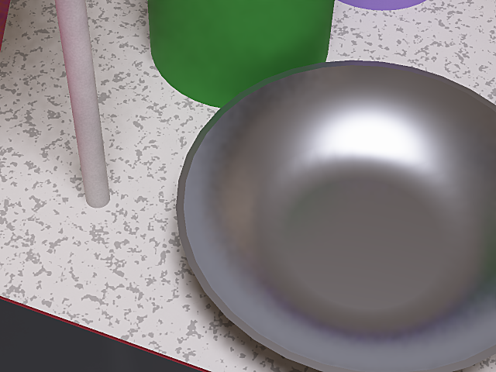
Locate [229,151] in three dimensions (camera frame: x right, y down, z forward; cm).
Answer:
(-0.8, -1.4, 45.1)

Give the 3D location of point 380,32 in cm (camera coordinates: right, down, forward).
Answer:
(6.4, -7.4, 52.3)

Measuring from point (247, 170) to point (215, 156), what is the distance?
17 mm

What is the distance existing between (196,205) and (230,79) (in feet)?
0.238

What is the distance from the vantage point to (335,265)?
43.7cm

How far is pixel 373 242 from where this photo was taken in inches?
17.50

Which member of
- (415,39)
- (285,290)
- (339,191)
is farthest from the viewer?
(415,39)

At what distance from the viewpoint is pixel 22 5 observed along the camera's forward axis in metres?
0.527

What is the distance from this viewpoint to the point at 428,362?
0.394 metres

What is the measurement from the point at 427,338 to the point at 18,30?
0.245 metres

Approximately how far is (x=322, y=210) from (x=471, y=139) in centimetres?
7.1

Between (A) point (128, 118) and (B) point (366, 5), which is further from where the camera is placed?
(B) point (366, 5)

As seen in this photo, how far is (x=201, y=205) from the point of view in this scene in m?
0.432

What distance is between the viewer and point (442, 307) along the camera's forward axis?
0.427m

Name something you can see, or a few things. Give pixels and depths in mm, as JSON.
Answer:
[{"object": "bowl", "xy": [349, 217], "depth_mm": 452}]

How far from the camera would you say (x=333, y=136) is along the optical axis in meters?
0.471

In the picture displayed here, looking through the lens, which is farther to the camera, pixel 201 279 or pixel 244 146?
pixel 244 146

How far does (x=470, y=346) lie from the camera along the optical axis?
398 millimetres
